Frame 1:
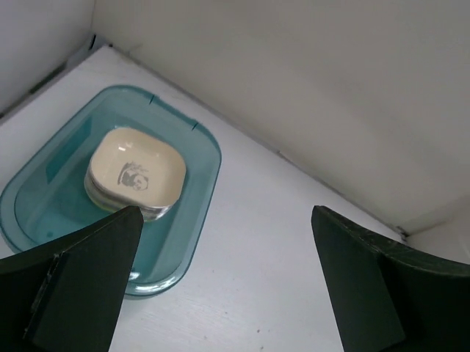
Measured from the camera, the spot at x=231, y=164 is 68.7 cm away.
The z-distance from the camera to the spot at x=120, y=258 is 12.4 cm.
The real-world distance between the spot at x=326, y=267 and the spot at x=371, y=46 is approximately 64.2 cm.
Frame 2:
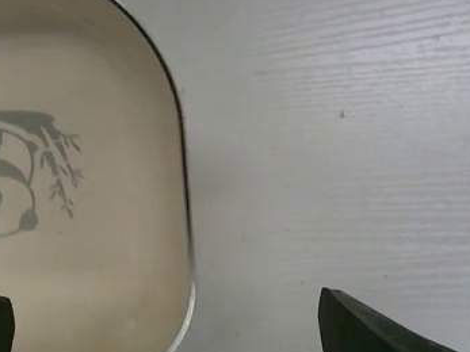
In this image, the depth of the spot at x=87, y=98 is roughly 18.4 cm.
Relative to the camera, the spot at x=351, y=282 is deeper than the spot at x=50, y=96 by 9.2 cm.
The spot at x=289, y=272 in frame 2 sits 28.2 cm from the camera.
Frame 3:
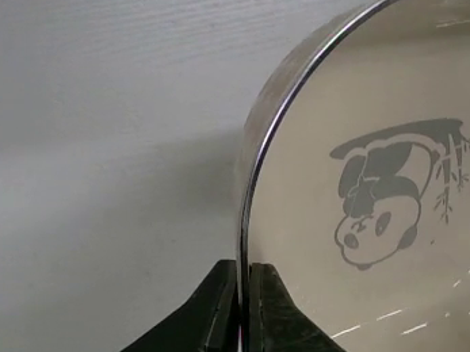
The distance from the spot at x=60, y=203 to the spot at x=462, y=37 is 18.8 cm.
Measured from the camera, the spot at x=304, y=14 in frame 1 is 59.7 cm away.
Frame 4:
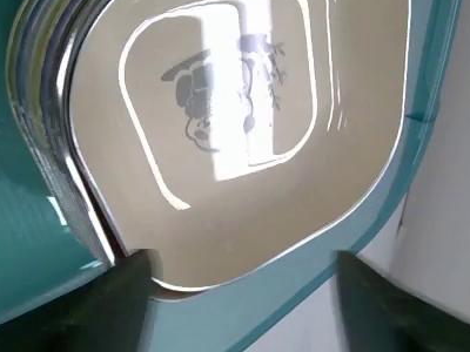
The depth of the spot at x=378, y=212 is 31.9 cm.
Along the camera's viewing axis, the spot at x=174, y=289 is 20.6 cm out.
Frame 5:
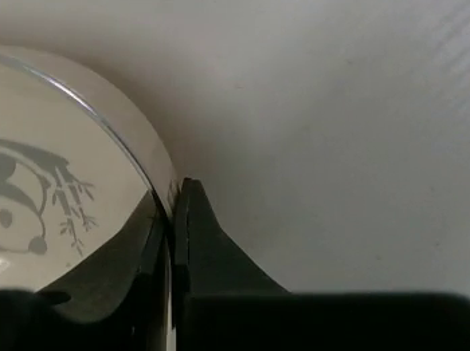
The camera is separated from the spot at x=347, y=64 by 13.3 cm.
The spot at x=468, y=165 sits 14.3 cm from the camera.
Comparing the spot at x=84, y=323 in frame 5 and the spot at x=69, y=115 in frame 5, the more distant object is the spot at x=69, y=115 in frame 5.
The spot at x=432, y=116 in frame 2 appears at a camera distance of 27.0 cm.
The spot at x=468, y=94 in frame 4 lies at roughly 48.9 cm from the camera.
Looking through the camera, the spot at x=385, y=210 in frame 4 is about 32.0 cm away.
